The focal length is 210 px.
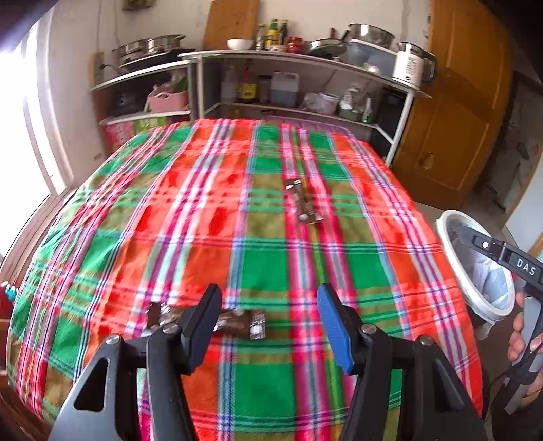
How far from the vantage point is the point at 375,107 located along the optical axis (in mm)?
1030

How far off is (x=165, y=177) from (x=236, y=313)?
227 millimetres

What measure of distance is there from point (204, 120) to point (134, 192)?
0.25m

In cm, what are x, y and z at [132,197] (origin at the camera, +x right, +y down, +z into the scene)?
(-18.5, -4.8, 23.7)

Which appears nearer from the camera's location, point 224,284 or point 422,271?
point 224,284

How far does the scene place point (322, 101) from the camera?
3.196 ft

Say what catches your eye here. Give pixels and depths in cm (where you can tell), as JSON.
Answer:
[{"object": "wooden door", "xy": [455, 101]}, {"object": "table", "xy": [271, 257], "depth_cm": 19.6}, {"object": "white shelf rack", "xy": [295, 61], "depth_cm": 73.4}]

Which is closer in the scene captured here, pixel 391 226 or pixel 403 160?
pixel 391 226

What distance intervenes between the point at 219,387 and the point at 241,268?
0.346 ft

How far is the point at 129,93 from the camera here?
2.627 feet

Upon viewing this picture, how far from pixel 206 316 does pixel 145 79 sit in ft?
4.26

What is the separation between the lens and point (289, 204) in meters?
0.25

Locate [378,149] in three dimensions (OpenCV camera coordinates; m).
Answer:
(0.686, -0.524, 1.101)

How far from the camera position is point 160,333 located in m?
0.07

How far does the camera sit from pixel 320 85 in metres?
1.04

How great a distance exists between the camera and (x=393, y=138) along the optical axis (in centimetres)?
89.3

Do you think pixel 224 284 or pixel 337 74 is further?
pixel 337 74

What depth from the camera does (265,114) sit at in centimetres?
113.8
